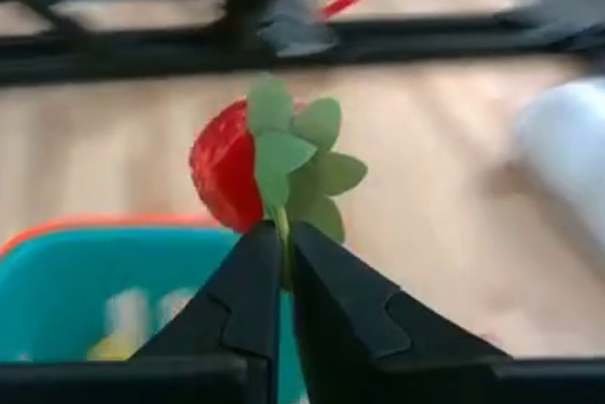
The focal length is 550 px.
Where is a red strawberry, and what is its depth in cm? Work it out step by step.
Location: (234, 166)
Opposite edges: (216, 117), (231, 228)
Size in pixels = √((231 - 216)² + (228 - 117)²) = 112 px
Physical size ≈ 2.8 cm
Distance = focal length × physical size / size in pixels = 550 × 2.8 / 112 = 13.8 cm
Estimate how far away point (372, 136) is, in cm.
48.6
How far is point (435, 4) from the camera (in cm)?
68.2
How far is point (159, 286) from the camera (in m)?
0.283
